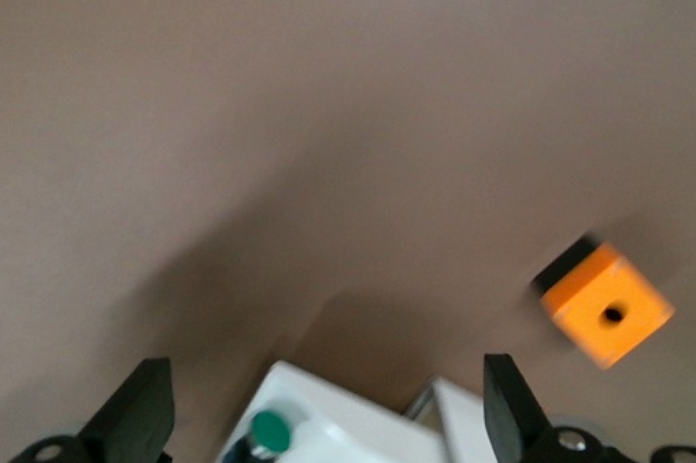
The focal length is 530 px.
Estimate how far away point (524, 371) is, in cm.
53.9
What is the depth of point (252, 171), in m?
0.482
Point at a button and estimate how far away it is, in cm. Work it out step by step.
Pixel: (270, 433)
Edges: (250, 433), (291, 433)
Apparent size = 291 - 250 = 41 px
Actual size ≈ 3.7 cm
Depth = focal length × actual size / apparent size = 530 × 3.7 / 41 = 47.8 cm
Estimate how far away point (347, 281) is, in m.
0.511
